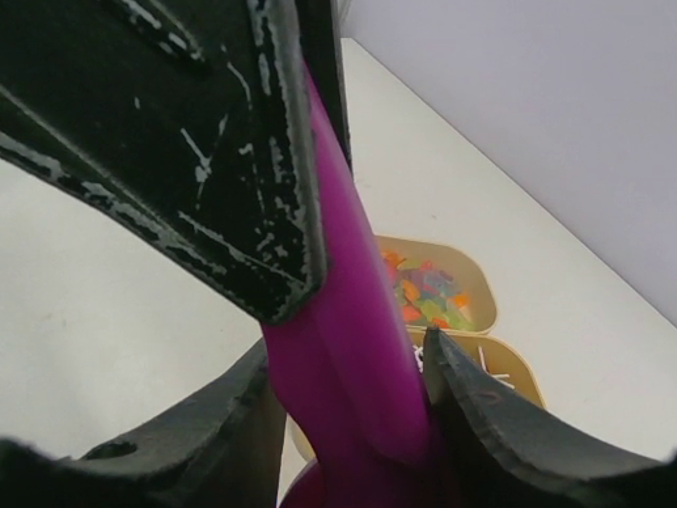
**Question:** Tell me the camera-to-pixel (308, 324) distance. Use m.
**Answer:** ~0.093 metres

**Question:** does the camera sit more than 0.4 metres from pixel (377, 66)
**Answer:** Yes

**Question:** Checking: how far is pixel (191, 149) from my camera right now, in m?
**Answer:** ~0.074 metres

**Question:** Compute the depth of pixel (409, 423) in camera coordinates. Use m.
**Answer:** ~0.099 metres

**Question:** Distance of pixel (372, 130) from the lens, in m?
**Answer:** ~0.705 metres

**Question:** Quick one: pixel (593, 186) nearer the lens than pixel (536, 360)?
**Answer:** No

